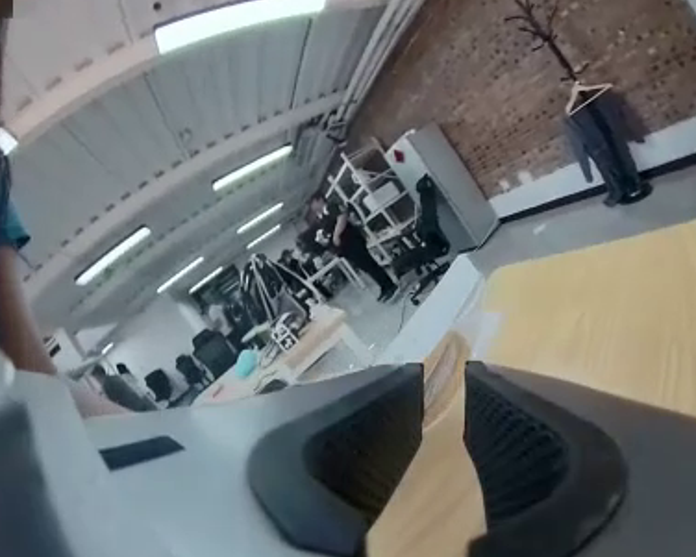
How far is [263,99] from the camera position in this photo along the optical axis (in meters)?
2.941

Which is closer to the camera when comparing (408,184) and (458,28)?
(458,28)

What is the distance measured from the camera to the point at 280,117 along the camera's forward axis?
344.8 cm

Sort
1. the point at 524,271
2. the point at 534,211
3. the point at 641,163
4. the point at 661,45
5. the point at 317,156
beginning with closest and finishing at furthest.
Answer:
the point at 524,271 < the point at 661,45 < the point at 641,163 < the point at 534,211 < the point at 317,156

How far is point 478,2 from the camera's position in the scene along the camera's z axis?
1.470 meters

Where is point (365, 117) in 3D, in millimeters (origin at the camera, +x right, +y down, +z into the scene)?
(143, -2312, 3701)

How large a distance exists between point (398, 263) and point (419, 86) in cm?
201.0

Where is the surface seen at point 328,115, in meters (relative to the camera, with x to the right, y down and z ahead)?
(-0.414, -2.406, 3.898)

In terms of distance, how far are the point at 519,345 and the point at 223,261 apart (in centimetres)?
589.5

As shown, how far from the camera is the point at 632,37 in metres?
0.745

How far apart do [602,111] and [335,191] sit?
4.238 metres

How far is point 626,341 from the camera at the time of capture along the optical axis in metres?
0.189

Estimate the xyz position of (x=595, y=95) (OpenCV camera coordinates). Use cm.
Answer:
(154.2, -118.6, 108.4)

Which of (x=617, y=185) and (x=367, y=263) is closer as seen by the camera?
(x=617, y=185)

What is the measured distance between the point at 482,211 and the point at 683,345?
9.905ft

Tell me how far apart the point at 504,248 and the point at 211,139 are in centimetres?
347.3

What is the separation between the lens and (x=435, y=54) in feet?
7.096

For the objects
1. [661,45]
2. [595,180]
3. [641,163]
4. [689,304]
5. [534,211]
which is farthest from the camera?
[534,211]

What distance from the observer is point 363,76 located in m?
2.831

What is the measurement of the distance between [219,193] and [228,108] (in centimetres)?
204.1

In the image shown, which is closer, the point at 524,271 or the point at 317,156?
the point at 524,271

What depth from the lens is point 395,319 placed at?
9.236 feet

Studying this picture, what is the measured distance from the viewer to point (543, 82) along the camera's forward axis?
1.510 m
